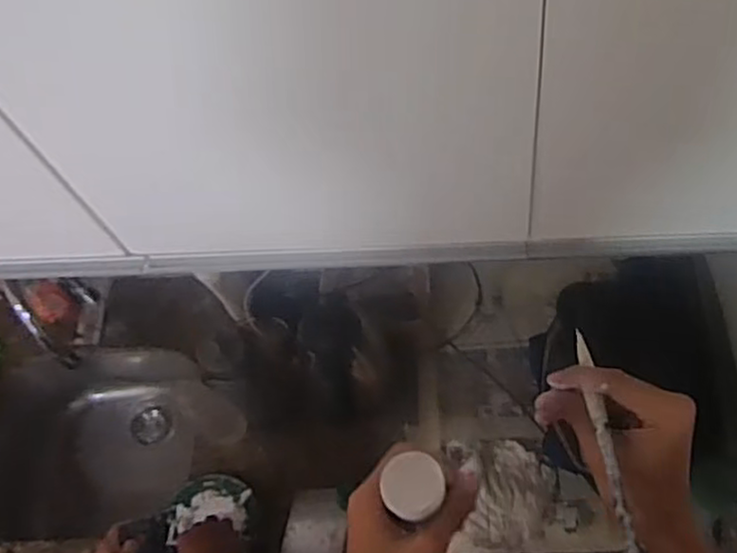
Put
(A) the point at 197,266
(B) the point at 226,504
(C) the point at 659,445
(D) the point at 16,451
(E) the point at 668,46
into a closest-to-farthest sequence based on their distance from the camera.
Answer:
(C) the point at 659,445 < (E) the point at 668,46 < (A) the point at 197,266 < (B) the point at 226,504 < (D) the point at 16,451

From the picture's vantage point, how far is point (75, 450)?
5.200 feet

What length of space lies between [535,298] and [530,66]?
2.398 feet

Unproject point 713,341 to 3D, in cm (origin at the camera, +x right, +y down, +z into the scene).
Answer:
(65.5, 12.4, 126.1)

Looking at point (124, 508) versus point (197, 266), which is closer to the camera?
point (197, 266)

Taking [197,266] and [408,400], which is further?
[408,400]

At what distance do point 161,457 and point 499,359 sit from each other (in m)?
0.77

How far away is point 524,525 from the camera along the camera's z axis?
3.713 feet

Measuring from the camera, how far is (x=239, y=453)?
1277mm

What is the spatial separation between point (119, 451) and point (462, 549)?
81.4 cm

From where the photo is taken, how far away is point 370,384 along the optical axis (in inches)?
49.15

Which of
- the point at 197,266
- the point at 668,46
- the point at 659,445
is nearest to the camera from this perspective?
the point at 659,445

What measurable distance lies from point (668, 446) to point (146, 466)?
1378 mm

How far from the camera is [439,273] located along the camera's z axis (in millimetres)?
1327

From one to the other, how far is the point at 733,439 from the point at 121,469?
1.22 metres

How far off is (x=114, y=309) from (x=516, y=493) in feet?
2.69

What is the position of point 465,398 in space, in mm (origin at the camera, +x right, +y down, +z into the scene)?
(179, 218, 1269)

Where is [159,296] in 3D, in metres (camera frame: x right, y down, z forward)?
(-0.386, 0.040, 1.503)

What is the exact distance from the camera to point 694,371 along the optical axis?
1.31 m

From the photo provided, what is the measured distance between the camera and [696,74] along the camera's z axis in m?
0.62

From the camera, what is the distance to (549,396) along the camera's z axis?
0.46 metres

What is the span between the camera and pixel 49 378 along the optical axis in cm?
145.1

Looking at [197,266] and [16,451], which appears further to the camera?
[16,451]
